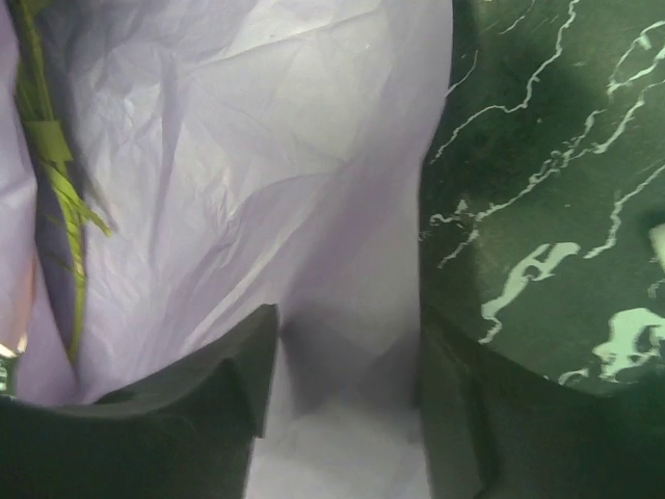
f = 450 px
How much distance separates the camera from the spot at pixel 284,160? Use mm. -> About 192 mm
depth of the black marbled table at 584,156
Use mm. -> About 168 mm
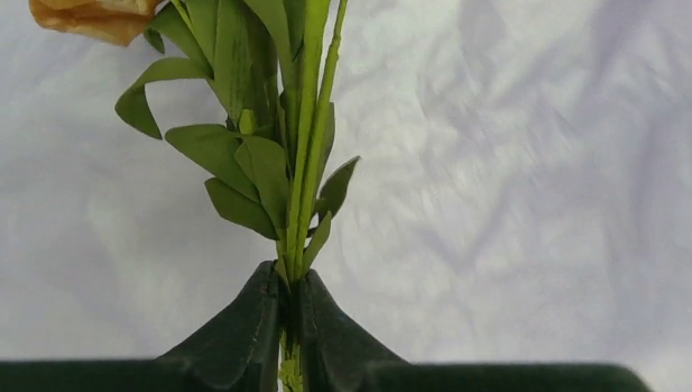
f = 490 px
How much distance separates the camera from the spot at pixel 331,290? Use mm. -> About 242 mm
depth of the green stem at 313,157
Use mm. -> About 141 mm
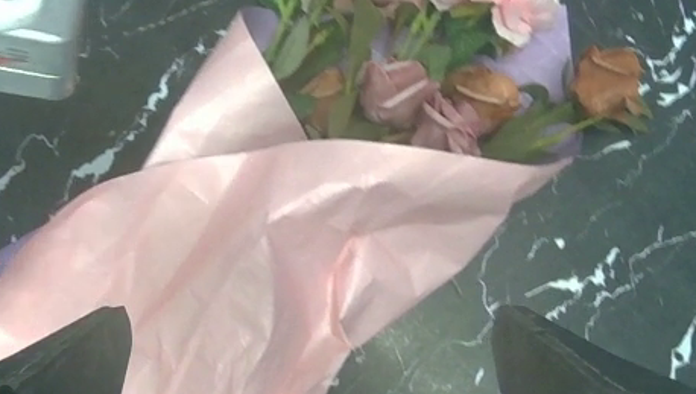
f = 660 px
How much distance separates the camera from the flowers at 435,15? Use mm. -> About 400 mm
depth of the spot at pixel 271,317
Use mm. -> About 309 mm
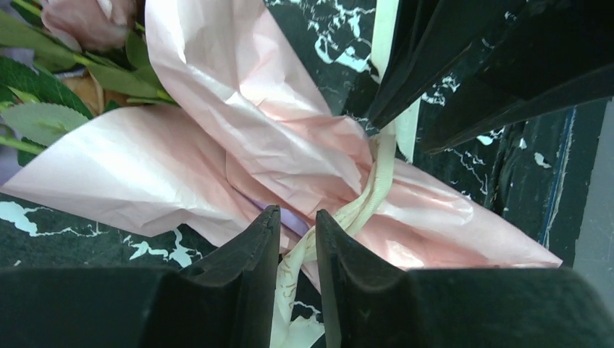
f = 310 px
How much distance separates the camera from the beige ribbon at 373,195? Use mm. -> About 167 mm
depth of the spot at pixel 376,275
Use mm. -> About 72 mm
